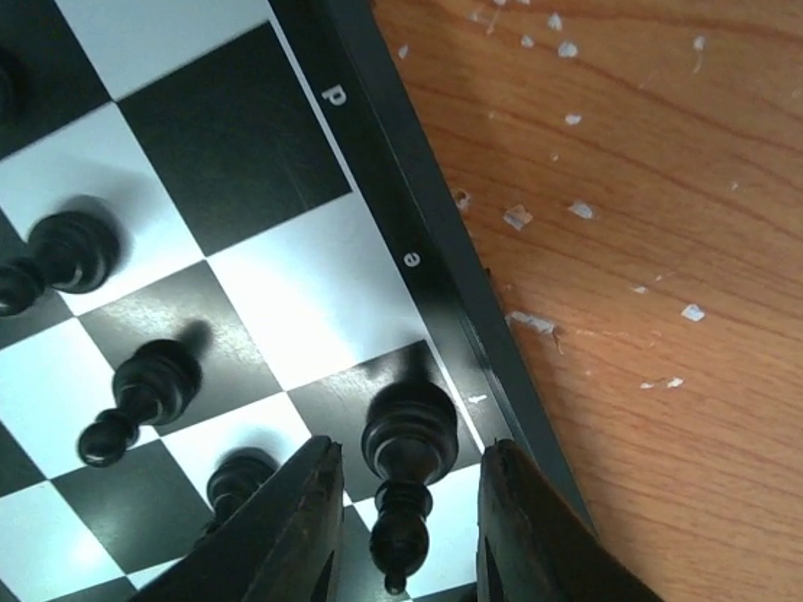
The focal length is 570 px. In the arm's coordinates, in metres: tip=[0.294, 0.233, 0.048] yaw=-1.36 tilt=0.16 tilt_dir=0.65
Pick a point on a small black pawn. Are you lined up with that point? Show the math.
Small black pawn: pixel (156, 382)
Where the gripper would land: (422, 416)
Gap right in the image: about -0.051 m
Gap up in the image: about 0.006 m
Image right, in the arm's axes = (cos(yaw), sin(yaw)) = (cos(-1.36), sin(-1.36)) = (0.209, -0.978)
Image up, in the arm's axes = (-sin(yaw), cos(yaw)) = (0.978, 0.209)
Move = gap right * image right + gap up * image up = -0.051 * (0.209, -0.978) + 0.006 * (0.978, 0.209) = (-0.005, 0.051) m
Target = tip + move = (0.294, 0.233) + (-0.005, 0.051) = (0.289, 0.284) m
Length of the move = sqrt((-0.005)^2 + 0.051^2) = 0.051 m
Lined up (within 0.02 m)? 0.051 >= 0.02, so no
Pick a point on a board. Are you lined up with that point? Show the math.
Board: pixel (214, 97)
Where the gripper would land: (422, 416)
Gap right in the image: about -0.036 m
Gap up in the image: about 0.058 m
Image right, in the arm's axes = (cos(yaw), sin(yaw)) = (cos(-1.36), sin(-1.36)) = (0.209, -0.978)
Image up, in the arm's axes = (-sin(yaw), cos(yaw)) = (0.978, 0.209)
Move = gap right * image right + gap up * image up = -0.036 * (0.209, -0.978) + 0.058 * (0.978, 0.209) = (0.049, 0.047) m
Target = tip + move = (0.294, 0.233) + (0.049, 0.047) = (0.343, 0.280) m
Length of the move = sqrt(0.049^2 + 0.047^2) = 0.068 m
Lined up (within 0.02 m)? 0.068 >= 0.02, so no
